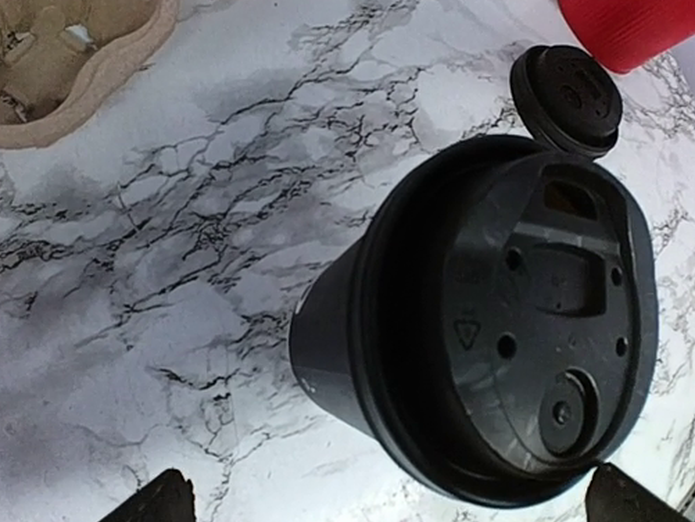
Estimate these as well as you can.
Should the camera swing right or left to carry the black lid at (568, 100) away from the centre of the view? Left.
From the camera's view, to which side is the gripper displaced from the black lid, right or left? Left.
